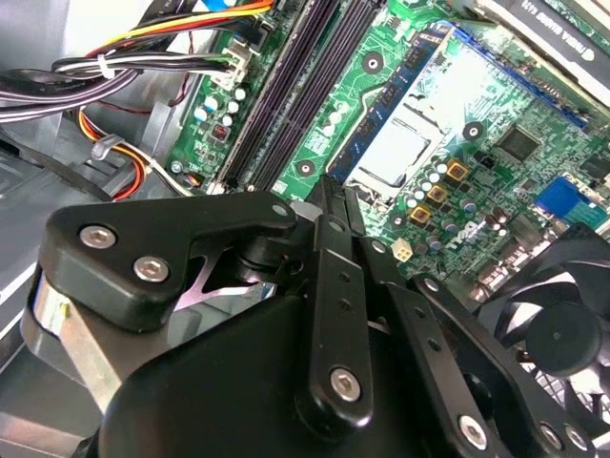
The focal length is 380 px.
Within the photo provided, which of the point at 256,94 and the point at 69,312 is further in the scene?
the point at 256,94

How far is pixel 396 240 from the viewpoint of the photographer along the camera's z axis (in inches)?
10.79

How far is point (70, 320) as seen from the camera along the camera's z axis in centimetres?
7.3

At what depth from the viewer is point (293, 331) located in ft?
0.264

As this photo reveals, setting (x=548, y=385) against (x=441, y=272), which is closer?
(x=548, y=385)

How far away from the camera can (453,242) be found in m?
0.274

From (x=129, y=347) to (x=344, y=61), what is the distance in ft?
0.625

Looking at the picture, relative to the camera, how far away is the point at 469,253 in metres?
0.278

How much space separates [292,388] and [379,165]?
0.625ft

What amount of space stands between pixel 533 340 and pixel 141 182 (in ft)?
0.782

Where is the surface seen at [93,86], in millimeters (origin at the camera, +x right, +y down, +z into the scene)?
(-97, -65, 174)

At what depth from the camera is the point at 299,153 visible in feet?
0.799

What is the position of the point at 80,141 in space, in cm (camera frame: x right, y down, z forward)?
(-13.7, -5.2, 22.9)

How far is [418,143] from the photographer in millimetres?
231

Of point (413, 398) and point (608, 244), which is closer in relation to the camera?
point (413, 398)

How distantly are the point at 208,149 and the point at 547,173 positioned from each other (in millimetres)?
220

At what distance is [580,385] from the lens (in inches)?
6.73

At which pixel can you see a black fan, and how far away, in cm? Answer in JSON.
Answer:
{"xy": [562, 334], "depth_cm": 18.2}
